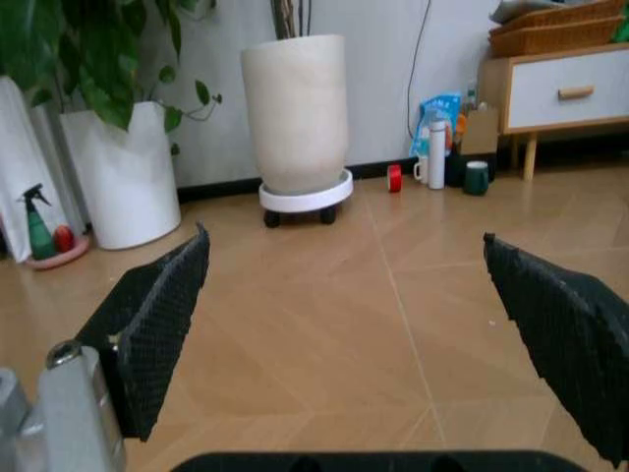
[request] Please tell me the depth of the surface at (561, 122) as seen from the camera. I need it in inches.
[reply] Estimated at 50 in.
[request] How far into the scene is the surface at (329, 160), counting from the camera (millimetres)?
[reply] Roughly 1173 mm from the viewpoint.
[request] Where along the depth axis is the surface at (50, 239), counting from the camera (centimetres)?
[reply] It's roughly 125 cm from the lens.
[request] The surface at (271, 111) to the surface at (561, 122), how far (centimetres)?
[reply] They're about 116 cm apart.
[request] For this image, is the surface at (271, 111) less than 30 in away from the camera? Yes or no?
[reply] no
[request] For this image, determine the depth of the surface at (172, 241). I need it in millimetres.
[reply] About 1317 mm from the camera.
